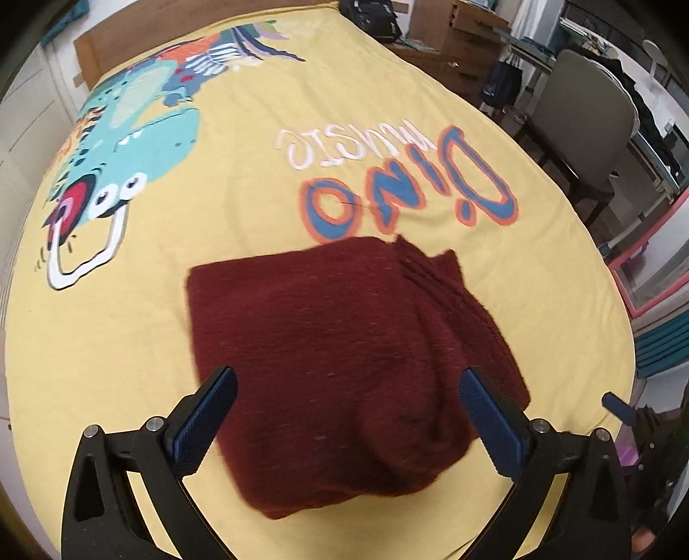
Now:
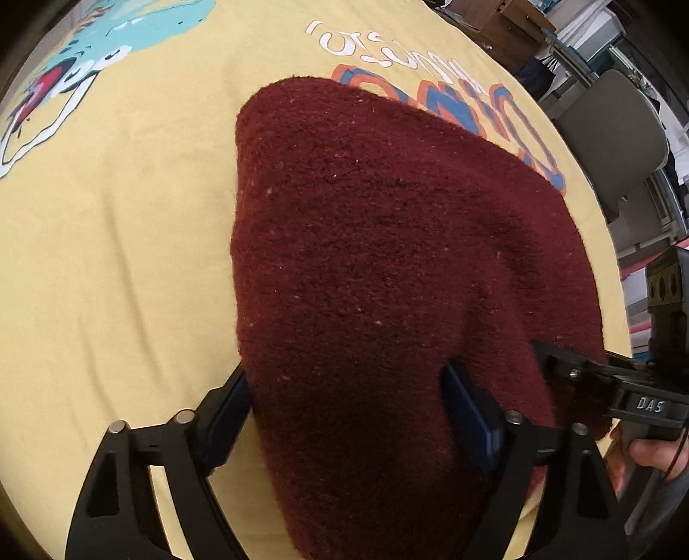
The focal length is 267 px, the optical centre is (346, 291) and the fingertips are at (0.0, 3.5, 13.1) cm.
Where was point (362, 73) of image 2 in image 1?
[319, 185]
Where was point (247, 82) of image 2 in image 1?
[243, 217]
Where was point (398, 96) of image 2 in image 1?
[347, 200]
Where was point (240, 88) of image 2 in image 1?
[240, 223]
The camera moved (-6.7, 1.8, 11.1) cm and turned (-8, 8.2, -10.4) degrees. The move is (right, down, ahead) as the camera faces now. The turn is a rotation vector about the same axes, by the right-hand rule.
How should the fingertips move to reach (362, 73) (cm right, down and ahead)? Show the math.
In image 1: (319, 185)
Lens distortion: too large to triangulate
Depth by eye ≈ 19.8 cm
Right of the camera ≈ 1.6 cm
Down from the camera ≈ -21.6 cm
Offset = (right, down, depth) - fingertips = (1.6, -21.6, 19.8) - (0.0, 3.5, 13.1) = (1.6, -25.1, 6.7) cm
Would closing now pinch that exact spot? no
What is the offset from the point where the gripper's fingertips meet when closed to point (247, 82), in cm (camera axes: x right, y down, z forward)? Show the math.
In image 1: (243, 217)
Lens distortion: too large to triangulate
Depth by eye ≈ 16.1 cm
Right of the camera ≈ -8.4 cm
Down from the camera ≈ -17.7 cm
Offset = (right, down, depth) - fingertips = (-8.4, -17.7, 16.1) - (0.0, 3.5, 13.1) = (-8.4, -21.2, 3.0) cm
Would closing now pinch that exact spot? no
